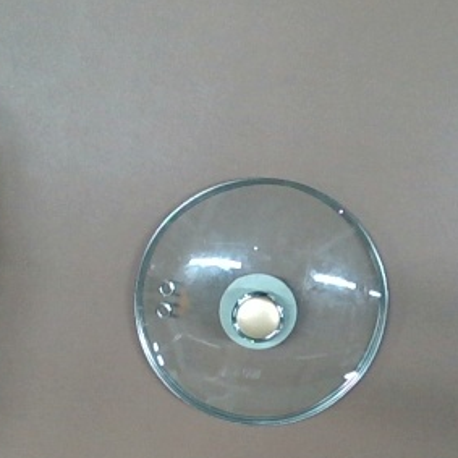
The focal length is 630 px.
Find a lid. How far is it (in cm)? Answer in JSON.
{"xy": [321, 350], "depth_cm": 61.0}
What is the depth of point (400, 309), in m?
0.60
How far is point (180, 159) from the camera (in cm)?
58.6
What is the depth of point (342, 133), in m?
0.57
